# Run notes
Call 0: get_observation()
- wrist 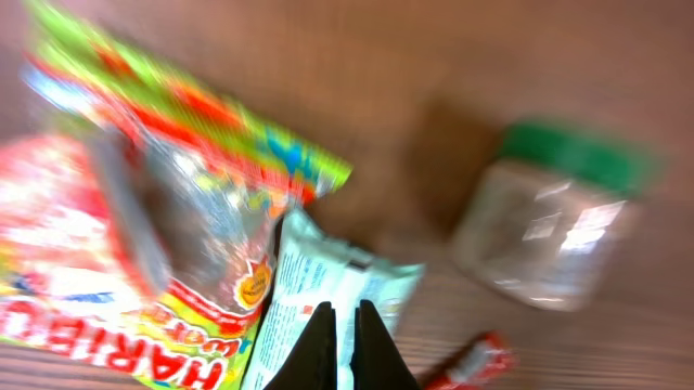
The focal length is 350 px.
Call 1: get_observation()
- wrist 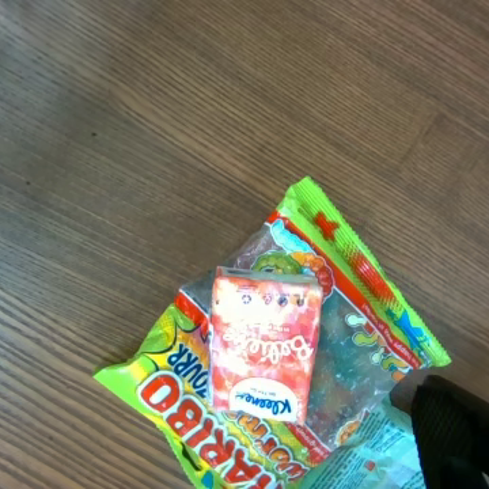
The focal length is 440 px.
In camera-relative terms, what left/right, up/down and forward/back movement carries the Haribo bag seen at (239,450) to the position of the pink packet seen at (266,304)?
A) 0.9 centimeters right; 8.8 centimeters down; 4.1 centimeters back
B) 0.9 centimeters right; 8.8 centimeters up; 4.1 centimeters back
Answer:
B
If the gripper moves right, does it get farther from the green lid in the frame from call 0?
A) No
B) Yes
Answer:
A
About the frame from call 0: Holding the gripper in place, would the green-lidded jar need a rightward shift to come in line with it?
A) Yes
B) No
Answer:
B
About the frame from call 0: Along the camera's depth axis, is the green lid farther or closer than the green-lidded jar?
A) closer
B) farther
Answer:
B
